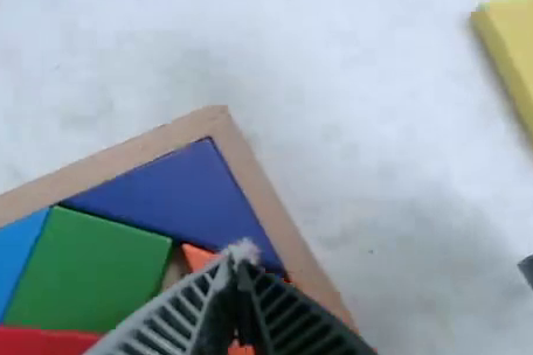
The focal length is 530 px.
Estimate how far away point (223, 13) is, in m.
0.197
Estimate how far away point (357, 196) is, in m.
0.176
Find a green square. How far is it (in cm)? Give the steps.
Location: (95, 268)
Opposite edges: (75, 329), (105, 220)
Size in pixels = √((105 - 75)² + (329 - 220)²) = 113 px
Physical size ≈ 3.1 cm
Distance = focal length · physical size / size in pixels = 530 · 3.1 / 113 = 14.5 cm
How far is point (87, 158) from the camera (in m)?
0.165
